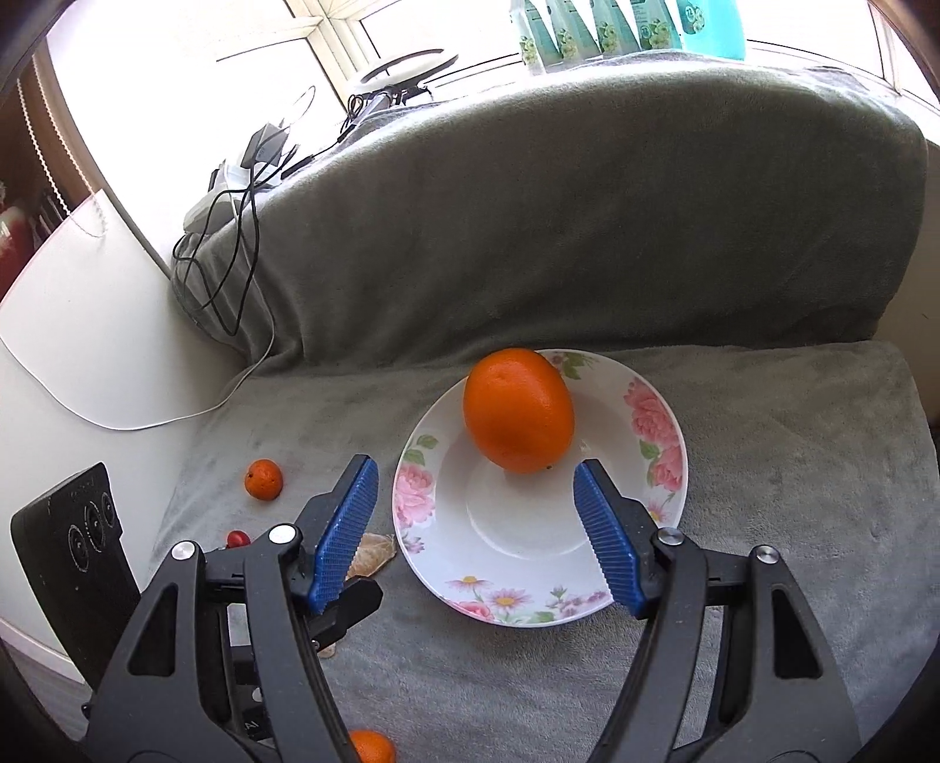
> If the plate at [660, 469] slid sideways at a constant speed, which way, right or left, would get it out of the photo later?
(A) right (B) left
B
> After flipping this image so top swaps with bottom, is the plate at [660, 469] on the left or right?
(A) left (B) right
B
